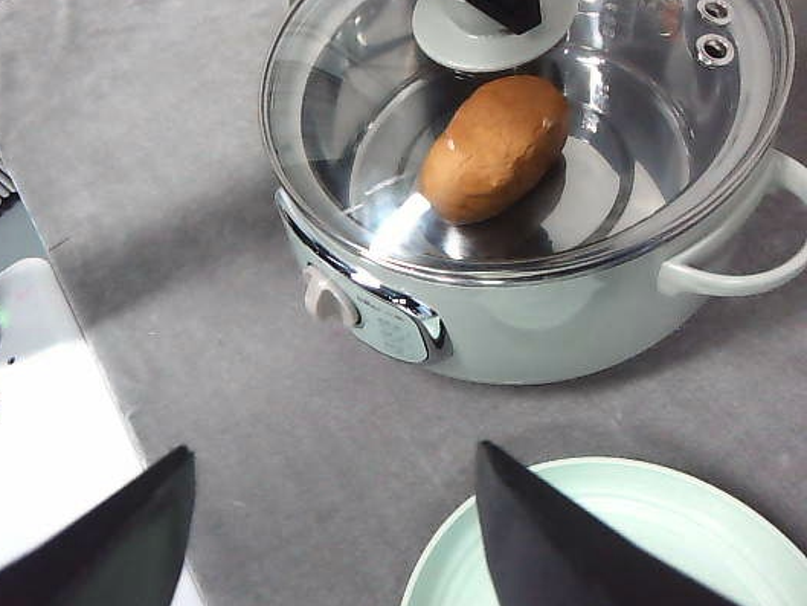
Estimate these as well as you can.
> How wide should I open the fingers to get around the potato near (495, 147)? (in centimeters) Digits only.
6
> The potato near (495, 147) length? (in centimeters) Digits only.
9
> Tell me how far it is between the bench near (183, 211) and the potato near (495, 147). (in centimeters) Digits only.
25
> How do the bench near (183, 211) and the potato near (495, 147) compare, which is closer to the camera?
potato
